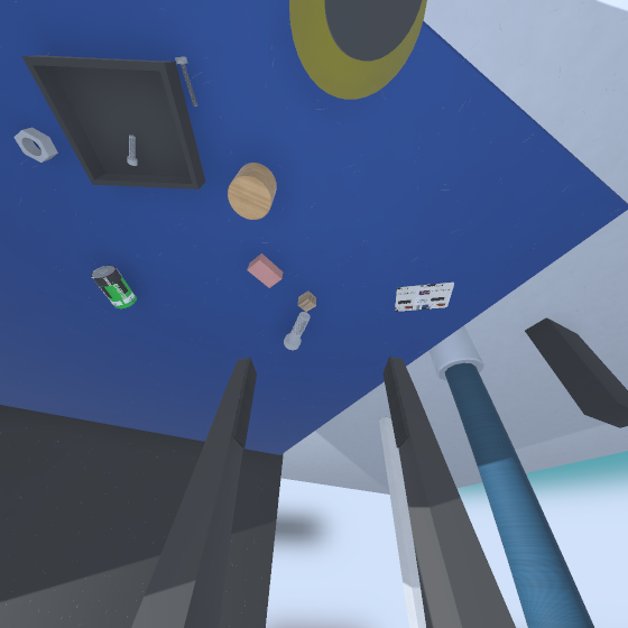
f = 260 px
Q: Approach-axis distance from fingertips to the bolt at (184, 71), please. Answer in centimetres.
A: 24.5 centimetres
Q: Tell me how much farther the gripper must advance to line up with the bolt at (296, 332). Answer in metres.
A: 0.206 metres
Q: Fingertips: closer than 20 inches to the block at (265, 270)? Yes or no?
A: yes
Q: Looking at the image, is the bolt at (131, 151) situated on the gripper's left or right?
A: left
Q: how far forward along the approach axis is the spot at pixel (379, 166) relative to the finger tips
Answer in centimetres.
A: 24.2 centimetres
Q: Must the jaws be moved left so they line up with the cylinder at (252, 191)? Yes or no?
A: yes
